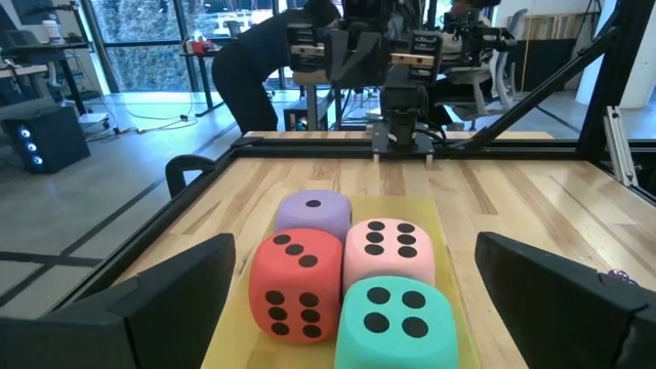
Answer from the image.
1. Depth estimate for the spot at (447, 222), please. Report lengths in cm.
Roughly 47.7cm from the viewpoint.
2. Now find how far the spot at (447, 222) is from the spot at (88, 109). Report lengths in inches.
approx 214.8in
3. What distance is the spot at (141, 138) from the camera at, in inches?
145.7in from the camera.
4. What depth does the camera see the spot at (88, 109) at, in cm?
Approximately 451.8cm.
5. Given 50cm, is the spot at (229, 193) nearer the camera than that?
No.
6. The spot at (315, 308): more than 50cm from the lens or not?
No.
